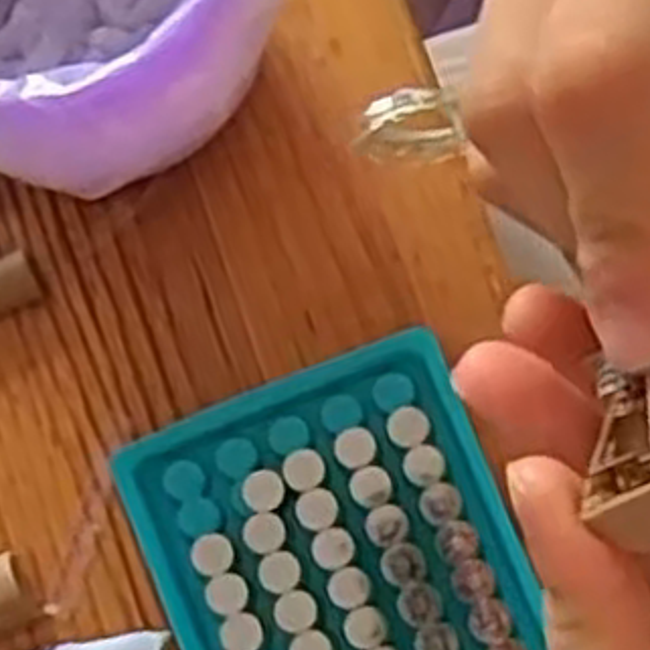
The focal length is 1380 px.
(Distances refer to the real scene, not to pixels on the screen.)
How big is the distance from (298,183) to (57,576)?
134 mm

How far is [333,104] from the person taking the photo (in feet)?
1.371

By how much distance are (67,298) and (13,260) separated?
19 mm

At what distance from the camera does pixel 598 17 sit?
0.530ft

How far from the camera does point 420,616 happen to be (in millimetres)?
366

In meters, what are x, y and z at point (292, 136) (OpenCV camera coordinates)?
(-0.009, -0.056, 0.418)

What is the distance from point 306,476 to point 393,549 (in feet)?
0.101

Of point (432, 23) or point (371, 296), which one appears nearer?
point (371, 296)

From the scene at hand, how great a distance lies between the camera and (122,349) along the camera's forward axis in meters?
0.408

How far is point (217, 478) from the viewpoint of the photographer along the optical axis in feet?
1.254

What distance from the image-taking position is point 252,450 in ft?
1.257

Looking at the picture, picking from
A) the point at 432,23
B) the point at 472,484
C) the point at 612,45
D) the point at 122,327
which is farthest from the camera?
the point at 432,23

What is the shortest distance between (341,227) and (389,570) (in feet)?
0.340

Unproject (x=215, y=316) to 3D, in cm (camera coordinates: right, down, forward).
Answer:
(-3.2, -0.2, 41.1)

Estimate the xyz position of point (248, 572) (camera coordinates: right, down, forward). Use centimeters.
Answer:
(-2.1, 6.7, 37.3)

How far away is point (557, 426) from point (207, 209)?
24.4 cm

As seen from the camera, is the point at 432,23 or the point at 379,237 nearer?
the point at 379,237

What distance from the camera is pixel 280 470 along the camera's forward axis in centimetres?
37.5

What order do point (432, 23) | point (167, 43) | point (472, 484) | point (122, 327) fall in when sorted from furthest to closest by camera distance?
1. point (432, 23)
2. point (122, 327)
3. point (472, 484)
4. point (167, 43)

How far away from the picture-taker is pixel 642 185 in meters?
0.166

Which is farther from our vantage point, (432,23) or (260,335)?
(432,23)

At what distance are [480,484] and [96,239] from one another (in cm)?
13.6

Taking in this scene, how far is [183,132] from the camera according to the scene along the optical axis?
1.192ft
